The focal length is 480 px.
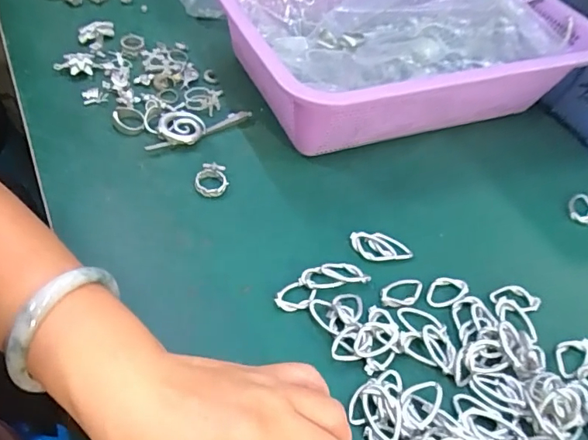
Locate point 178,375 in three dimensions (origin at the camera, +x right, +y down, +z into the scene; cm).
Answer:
(-5.3, 7.2, 20.9)

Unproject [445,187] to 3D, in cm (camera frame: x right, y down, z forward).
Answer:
(12.1, -2.5, 41.3)

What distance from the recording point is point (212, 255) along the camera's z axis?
329 mm

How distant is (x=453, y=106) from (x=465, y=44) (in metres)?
0.080

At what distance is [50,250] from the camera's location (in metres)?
0.229

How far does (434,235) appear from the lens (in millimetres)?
381

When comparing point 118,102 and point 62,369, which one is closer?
point 62,369

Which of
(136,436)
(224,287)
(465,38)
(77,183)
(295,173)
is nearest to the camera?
(136,436)

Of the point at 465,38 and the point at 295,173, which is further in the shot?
the point at 465,38

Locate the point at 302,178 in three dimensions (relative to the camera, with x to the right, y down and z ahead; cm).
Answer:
(0.4, -3.2, 38.9)

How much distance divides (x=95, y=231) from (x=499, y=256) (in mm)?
300

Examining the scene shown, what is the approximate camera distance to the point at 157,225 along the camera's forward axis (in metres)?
0.337

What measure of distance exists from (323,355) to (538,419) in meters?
0.122

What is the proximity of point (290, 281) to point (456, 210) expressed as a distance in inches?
6.25

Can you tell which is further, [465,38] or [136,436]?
[465,38]

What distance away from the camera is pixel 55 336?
0.656 feet

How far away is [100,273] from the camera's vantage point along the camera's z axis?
0.758ft

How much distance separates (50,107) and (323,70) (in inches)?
9.41

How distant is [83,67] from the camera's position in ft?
1.375

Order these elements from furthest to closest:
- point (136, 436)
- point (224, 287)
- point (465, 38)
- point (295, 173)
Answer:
point (465, 38)
point (295, 173)
point (224, 287)
point (136, 436)

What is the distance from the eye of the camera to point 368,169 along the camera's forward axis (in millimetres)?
410

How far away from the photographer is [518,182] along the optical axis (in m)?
0.429
